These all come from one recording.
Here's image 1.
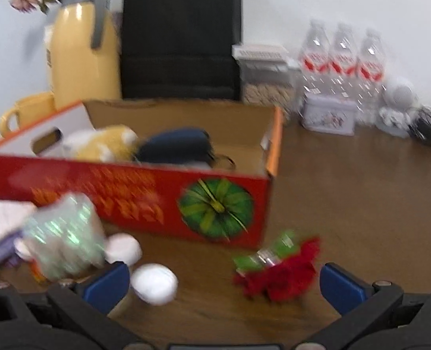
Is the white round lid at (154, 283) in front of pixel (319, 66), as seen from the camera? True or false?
true
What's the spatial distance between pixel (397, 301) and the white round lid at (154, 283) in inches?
6 inches
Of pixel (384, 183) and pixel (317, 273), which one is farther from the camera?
pixel (384, 183)
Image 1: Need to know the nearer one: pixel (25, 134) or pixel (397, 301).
pixel (397, 301)
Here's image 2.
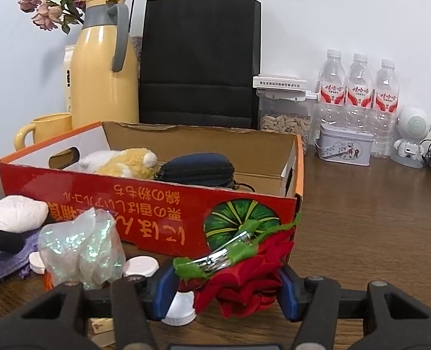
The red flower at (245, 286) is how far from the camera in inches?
5 inches
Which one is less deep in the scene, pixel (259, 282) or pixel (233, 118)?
pixel (259, 282)
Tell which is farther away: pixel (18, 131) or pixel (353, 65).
pixel (353, 65)
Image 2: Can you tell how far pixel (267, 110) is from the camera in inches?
22 inches
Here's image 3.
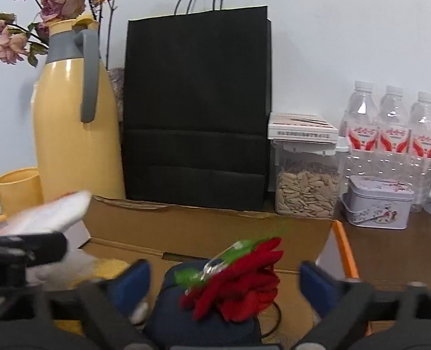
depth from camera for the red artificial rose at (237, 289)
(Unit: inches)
5 inches
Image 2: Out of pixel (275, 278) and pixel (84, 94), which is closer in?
pixel (275, 278)
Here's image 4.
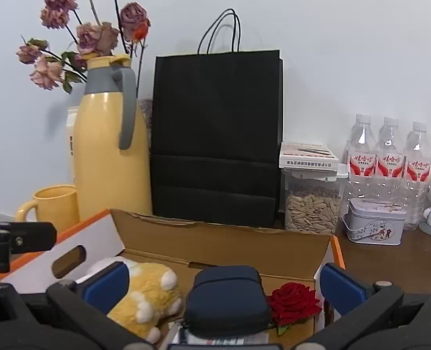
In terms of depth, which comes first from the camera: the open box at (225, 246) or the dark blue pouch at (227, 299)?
the dark blue pouch
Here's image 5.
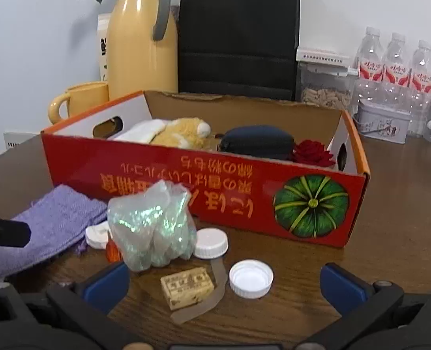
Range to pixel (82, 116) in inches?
14 inches
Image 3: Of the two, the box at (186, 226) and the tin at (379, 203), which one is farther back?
the tin
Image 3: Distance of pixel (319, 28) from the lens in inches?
18 inches
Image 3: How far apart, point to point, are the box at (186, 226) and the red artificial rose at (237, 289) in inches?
7 inches
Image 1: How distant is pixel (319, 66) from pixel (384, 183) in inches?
12 inches
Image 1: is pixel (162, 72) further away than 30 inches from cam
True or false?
false
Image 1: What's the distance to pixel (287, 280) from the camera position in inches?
7 inches
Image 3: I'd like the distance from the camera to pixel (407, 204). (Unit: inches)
15 inches
